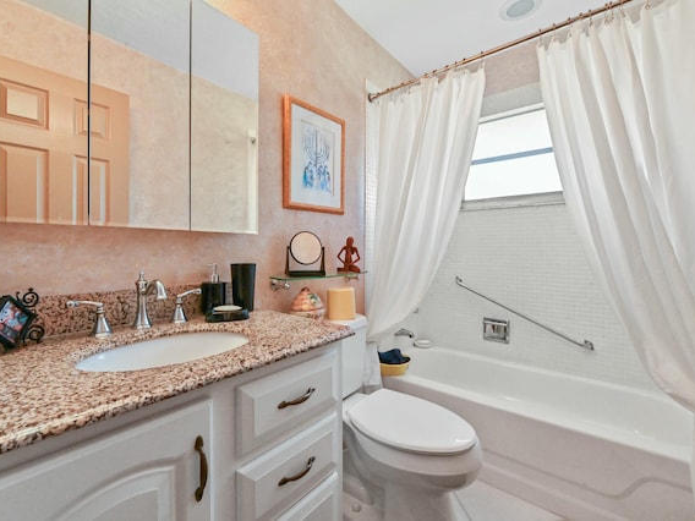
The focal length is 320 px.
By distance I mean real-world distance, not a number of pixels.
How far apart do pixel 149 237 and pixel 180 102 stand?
1.68 feet

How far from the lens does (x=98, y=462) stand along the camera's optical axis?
51 centimetres

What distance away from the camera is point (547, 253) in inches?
84.0

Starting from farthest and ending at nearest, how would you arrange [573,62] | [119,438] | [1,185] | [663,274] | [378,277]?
[378,277], [573,62], [663,274], [1,185], [119,438]

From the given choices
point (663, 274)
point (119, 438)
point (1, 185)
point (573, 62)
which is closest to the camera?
point (119, 438)

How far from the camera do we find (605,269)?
3.97 ft

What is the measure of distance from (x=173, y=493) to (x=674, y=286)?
60.6 inches

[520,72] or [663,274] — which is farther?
[520,72]

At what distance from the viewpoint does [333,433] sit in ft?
3.25

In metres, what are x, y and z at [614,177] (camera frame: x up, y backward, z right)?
(0.30, -1.17, 0.97)

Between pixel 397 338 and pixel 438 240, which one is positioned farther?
pixel 397 338

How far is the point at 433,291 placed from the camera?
2.61m

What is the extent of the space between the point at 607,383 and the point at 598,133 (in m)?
1.51

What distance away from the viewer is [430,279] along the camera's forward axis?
1.73 metres

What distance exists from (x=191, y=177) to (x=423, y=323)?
6.84ft

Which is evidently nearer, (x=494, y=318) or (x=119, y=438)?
(x=119, y=438)

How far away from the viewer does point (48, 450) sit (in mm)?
466

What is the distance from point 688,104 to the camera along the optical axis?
1086 millimetres

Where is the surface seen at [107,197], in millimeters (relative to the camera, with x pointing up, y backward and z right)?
(197, -966, -751)

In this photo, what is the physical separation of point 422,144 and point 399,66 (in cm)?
99

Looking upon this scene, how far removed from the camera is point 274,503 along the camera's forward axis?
0.80 meters

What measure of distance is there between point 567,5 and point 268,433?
2.51 m

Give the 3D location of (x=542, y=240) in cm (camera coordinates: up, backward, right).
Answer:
(14, -215, 131)
